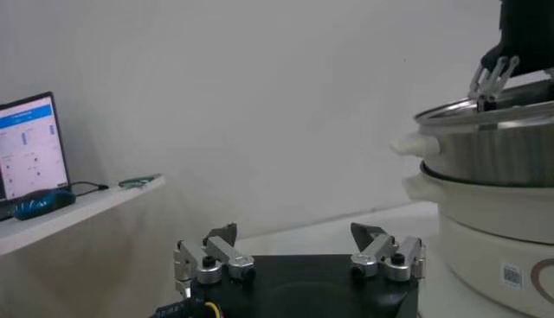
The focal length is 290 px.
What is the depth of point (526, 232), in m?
0.266
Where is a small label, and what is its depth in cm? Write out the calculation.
Position in the image: (511, 270)
Edge pixels: (511, 263), (511, 288)
Span in the image = 288 − 263 = 25 px
Physical span ≈ 2.6 cm
Distance from the camera = focal length × physical span / span in the image = 290 × 2.6 / 25 = 30.2 cm
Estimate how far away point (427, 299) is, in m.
0.352
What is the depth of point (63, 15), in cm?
72.4
